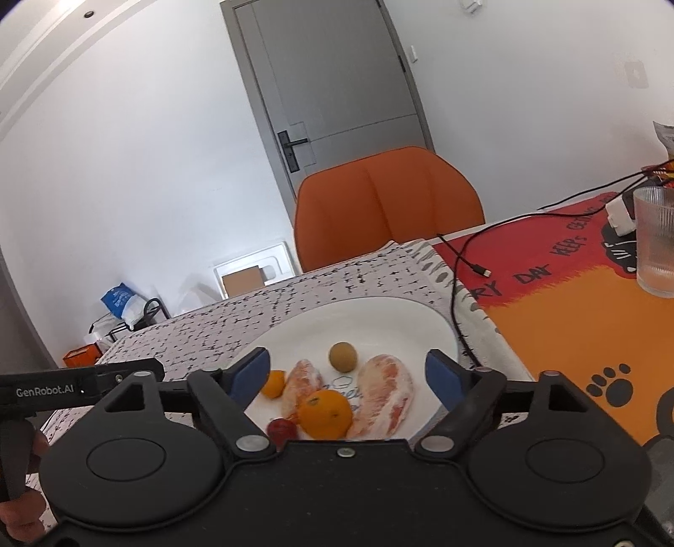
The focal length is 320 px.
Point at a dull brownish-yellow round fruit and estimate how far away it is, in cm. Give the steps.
Pixel: (342, 356)
Edge pixels: (343, 342), (343, 373)
Size in pixels = 373 - 342 = 31 px
Physical size ≈ 2.8 cm
Depth = focal length × physical size / size in pixels = 320 × 2.8 / 31 = 28.9 cm
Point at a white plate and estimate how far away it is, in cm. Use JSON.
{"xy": [399, 327], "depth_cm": 28.1}
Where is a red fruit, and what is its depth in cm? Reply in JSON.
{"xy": [282, 430], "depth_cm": 20.4}
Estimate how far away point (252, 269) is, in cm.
175.0
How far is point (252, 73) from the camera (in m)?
1.389
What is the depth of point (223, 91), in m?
1.420
